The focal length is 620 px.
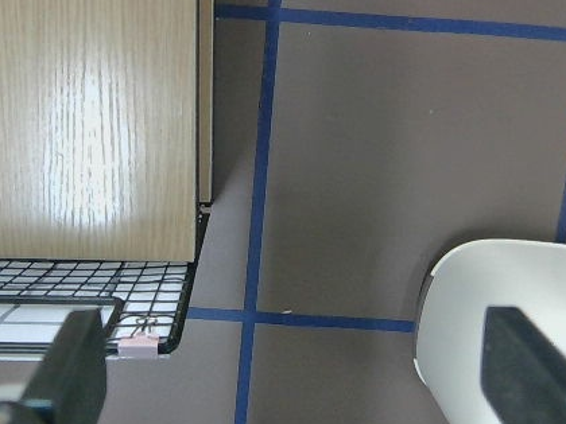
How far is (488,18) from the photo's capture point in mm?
469

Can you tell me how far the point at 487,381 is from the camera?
0.147 m

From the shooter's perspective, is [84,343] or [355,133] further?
[355,133]

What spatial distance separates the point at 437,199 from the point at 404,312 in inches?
3.70

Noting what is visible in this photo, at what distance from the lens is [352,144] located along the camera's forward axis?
0.481 m

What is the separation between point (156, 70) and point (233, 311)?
0.207 metres

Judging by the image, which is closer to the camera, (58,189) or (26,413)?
(26,413)

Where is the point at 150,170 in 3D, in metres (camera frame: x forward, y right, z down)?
(0.401, -0.087, -0.027)

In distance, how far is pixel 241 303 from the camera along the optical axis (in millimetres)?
499

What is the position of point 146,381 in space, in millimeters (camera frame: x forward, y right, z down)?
(507, -111, 137)

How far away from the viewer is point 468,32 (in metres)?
0.470

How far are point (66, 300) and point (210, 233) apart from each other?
0.495 ft

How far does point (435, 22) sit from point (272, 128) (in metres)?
0.145

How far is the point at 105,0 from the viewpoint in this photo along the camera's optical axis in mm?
375

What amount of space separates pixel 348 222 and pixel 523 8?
0.207 meters

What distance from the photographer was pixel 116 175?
1.305 ft

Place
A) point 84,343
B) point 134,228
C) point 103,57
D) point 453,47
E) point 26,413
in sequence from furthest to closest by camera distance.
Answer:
point 453,47
point 134,228
point 103,57
point 84,343
point 26,413

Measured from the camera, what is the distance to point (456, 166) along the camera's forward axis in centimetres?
48.9

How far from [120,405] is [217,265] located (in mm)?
142

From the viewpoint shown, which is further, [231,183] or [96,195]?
[231,183]

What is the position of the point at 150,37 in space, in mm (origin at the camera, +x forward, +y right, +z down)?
(384, -84, -111)

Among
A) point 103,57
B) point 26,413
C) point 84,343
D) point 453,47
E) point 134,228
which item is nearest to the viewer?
point 26,413

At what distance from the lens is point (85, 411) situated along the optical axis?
124 mm
